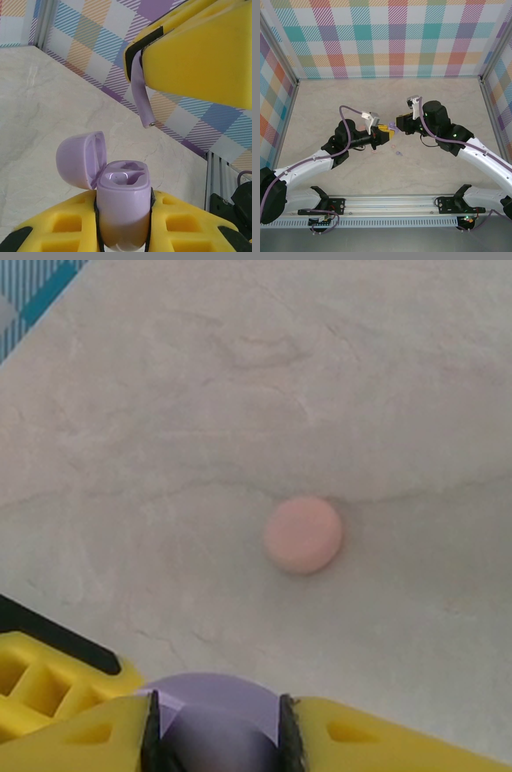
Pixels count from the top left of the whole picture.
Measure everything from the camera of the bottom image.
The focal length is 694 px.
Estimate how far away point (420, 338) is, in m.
0.48
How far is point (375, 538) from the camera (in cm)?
41.5
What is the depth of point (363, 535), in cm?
41.9
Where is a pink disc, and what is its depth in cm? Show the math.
Pixel: (303, 533)
Endpoints: (263, 536), (345, 536)
Apparent size = 345 - 263 = 82 px
Real size: about 5.0 cm
Distance = focal length * real size / apparent size = 694 * 5.0 / 82 = 42.3 cm
